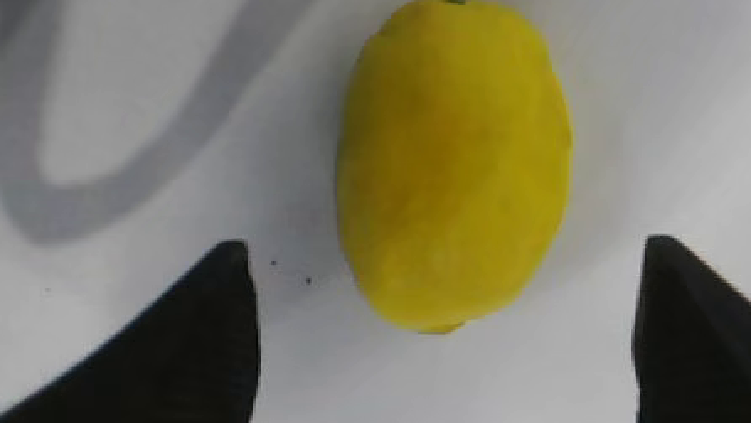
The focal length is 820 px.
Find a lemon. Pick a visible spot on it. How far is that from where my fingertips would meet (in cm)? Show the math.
Where the fingertips would meet: pixel (440, 296), depth ≈ 12.1 cm
Lemon: pixel (453, 162), depth ≈ 16.2 cm
Ahead = object depth − fingertip depth = 16.2 − 12.1 = 4.1 cm
Right of the fingertips ≈ 0.2 cm
Down from the fingertips ≈ -1.8 cm
Distance = √(ahead² + right² + down²) = √(4.1² + 0.2² + (-1.8)²) = 4.5 cm
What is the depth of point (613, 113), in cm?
20.9
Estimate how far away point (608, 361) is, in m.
0.221
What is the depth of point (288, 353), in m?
0.229
